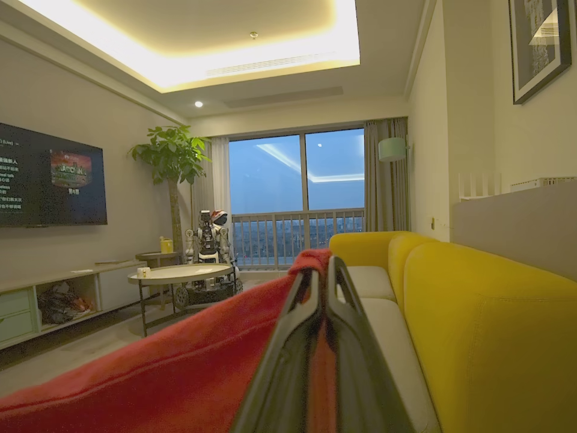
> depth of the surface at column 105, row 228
approximately 3.05 m
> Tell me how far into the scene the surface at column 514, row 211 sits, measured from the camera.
approximately 0.94 m
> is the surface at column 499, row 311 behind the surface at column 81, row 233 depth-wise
no
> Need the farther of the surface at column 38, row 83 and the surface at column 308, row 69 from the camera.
the surface at column 308, row 69
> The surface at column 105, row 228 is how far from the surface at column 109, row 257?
approximately 0.28 m
